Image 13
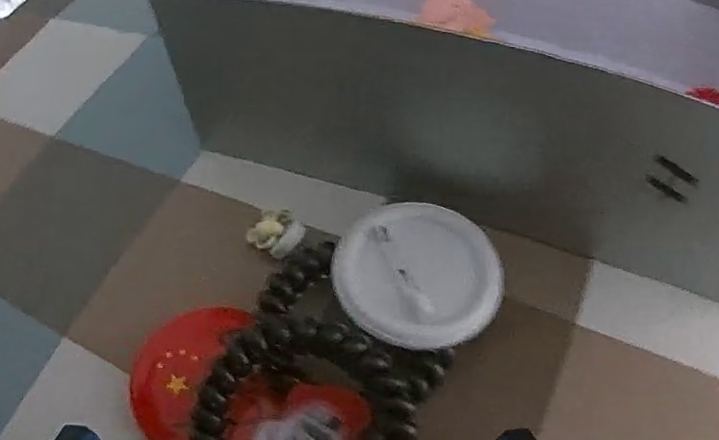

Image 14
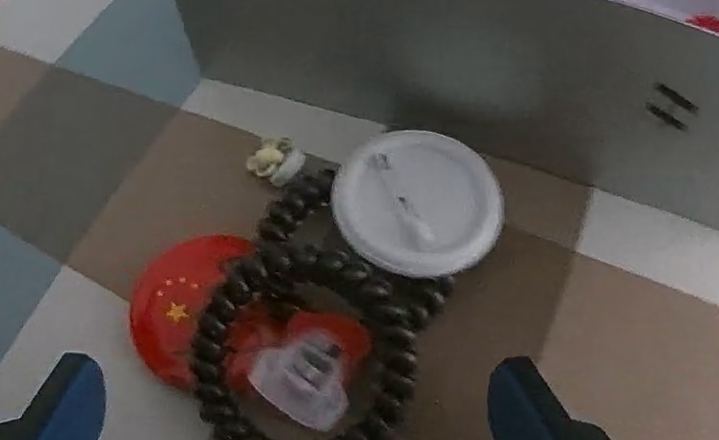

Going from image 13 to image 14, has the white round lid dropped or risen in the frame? risen
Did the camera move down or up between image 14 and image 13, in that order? up
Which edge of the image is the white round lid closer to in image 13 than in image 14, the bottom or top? bottom
